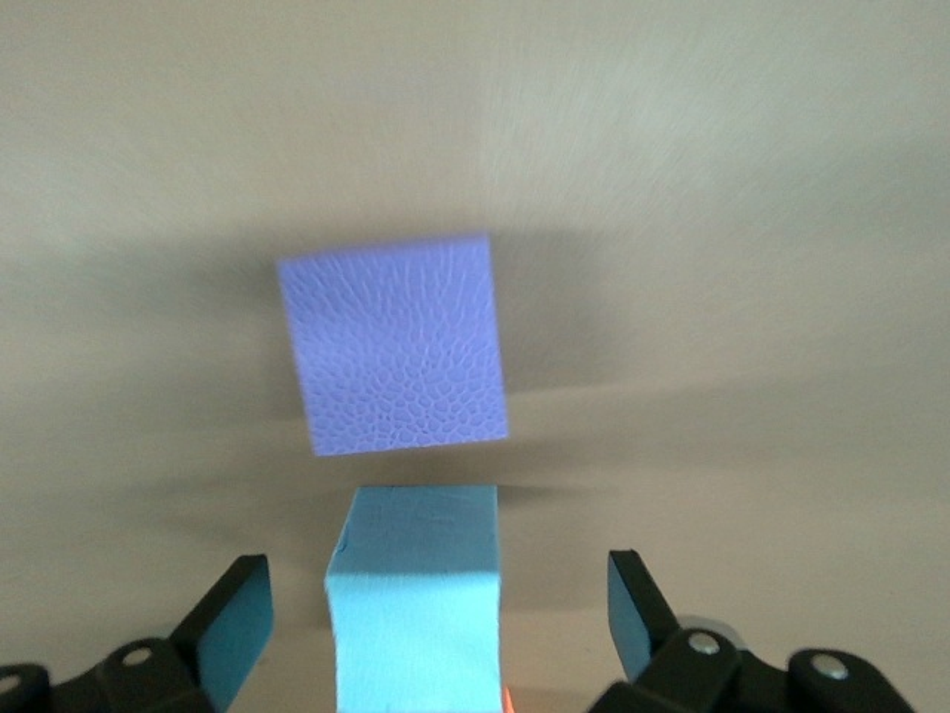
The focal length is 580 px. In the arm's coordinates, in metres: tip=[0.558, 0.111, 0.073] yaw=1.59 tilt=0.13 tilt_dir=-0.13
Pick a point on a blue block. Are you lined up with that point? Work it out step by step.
Blue block: at (416, 594)
Spot straight below the gripper: (454, 459)
Gap right in the image ≈ -0.008 m
Gap up in the image ≈ -0.014 m
Image right, in the arm's axes = (cos(yaw), sin(yaw)) = (cos(1.59), sin(1.59)) = (-0.019, 1.000)
Image up, in the arm's axes = (-sin(yaw), cos(yaw)) = (-1.000, -0.019)
Move = gap right × image right + gap up × image up = -0.008 × (-0.019, 1.000) + (-0.014) × (-1.000, -0.019) = (0.014, -0.008) m
Target = tip + move = (0.558, 0.111) + (0.014, -0.008) = (0.572, 0.103) m
Length of the move = √(0.014² + (-0.008)²) = 0.016 m
Lined up (within 0.02 m)? 0.016 < 0.02, so yes
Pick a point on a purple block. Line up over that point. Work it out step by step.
Purple block: at (395, 345)
Spot straight below the gripper: (454, 459)
Gap right in the image ≈ -0.013 m
Gap up in the image ≈ 0.062 m
Image right, in the arm's axes = (cos(yaw), sin(yaw)) = (cos(1.59), sin(1.59)) = (-0.019, 1.000)
Image up, in the arm's axes = (-sin(yaw), cos(yaw)) = (-1.000, -0.019)
Move = gap right × image right + gap up × image up = -0.013 × (-0.019, 1.000) + 0.062 × (-1.000, -0.019) = (-0.062, -0.014) m
Target = tip + move = (0.558, 0.111) + (-0.062, -0.014) = (0.496, 0.097) m
Length of the move = √((-0.062)² + (-0.014)²) = 0.064 m
Lined up already (within 0.02 m)? 0.064 ≥ 0.02, so no
